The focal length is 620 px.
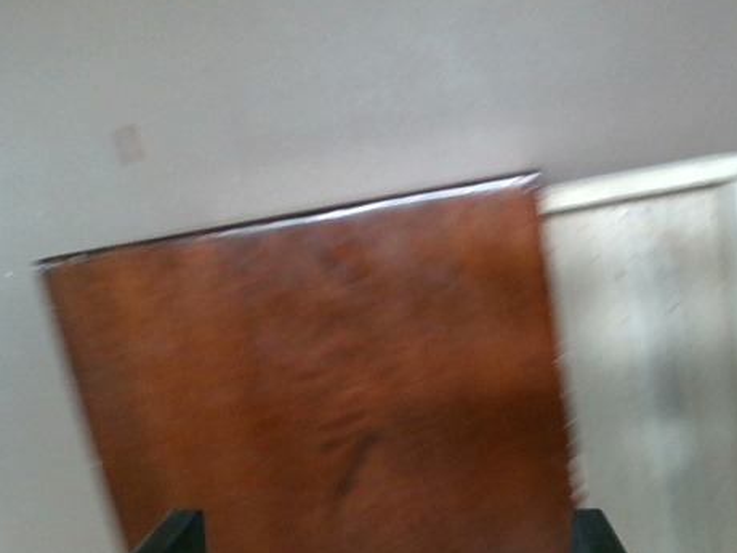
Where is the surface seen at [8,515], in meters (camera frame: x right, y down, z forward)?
(-0.350, 0.234, 0.631)

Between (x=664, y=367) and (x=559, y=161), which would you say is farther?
(x=559, y=161)

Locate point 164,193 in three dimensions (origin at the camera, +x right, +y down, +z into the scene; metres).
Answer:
(-0.169, -0.069, 0.538)

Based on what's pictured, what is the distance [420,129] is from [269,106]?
122 millimetres

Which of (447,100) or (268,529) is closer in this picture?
(268,529)

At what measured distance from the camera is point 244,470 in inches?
13.07

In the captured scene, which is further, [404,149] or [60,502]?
[60,502]

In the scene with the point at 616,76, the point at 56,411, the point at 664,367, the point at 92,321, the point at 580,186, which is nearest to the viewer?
the point at 580,186

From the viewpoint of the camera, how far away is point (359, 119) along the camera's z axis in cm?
49.5

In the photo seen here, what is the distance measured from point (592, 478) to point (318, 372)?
0.205 metres

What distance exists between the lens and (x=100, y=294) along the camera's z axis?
0.330 meters

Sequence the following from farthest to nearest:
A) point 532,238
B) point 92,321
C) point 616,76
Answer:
point 616,76, point 92,321, point 532,238

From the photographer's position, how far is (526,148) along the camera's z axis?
0.472 metres

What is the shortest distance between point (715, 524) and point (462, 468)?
7.90 inches

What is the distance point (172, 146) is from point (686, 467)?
0.456m

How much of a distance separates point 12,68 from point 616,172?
498 millimetres

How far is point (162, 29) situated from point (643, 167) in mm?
392

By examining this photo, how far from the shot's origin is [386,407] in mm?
310

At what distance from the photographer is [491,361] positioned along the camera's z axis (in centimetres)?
29.5

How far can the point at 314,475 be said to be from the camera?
1.065ft

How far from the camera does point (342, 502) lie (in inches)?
12.78

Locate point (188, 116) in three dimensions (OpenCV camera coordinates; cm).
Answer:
(-14.5, -12.9, 52.3)

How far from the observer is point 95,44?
1.731 feet
